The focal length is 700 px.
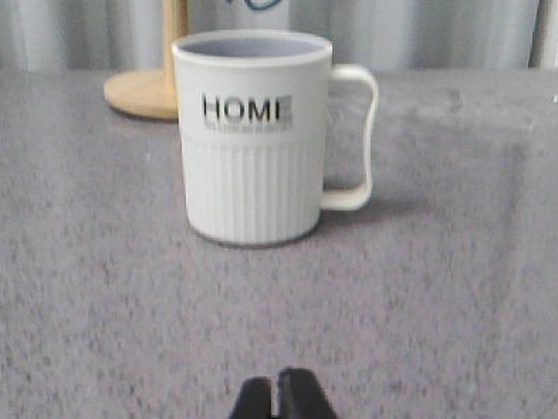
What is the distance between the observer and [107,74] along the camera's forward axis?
733mm

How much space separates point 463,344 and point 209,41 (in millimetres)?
214

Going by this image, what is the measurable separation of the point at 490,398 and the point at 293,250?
0.460 ft

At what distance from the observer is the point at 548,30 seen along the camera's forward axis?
78.0cm

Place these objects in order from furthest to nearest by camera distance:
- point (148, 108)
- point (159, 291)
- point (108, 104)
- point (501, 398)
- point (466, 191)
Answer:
point (108, 104) > point (148, 108) > point (466, 191) > point (159, 291) > point (501, 398)

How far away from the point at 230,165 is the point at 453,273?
124 mm

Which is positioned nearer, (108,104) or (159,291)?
(159,291)

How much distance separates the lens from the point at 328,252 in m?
0.370

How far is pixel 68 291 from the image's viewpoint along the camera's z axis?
32.6cm

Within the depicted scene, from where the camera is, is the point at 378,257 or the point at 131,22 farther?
the point at 131,22

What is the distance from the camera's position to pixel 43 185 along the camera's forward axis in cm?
45.0

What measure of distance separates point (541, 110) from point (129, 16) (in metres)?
0.432

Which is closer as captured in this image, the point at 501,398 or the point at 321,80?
the point at 501,398

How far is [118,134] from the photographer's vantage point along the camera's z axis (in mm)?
553

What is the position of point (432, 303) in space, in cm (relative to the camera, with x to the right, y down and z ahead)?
(7.1, 4.3, 32.2)

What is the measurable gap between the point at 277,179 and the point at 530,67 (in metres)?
0.557

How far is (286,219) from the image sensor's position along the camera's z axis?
37.1 cm

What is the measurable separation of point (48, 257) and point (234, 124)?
11.8cm

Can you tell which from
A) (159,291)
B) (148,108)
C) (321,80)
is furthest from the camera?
(148,108)

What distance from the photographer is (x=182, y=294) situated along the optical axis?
327mm

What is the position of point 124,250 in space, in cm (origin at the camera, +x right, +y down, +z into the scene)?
(-8.2, 2.2, 36.8)

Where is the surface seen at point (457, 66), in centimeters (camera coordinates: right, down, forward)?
(20.3, -16.3, 80.9)

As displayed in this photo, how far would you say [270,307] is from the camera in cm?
31.8
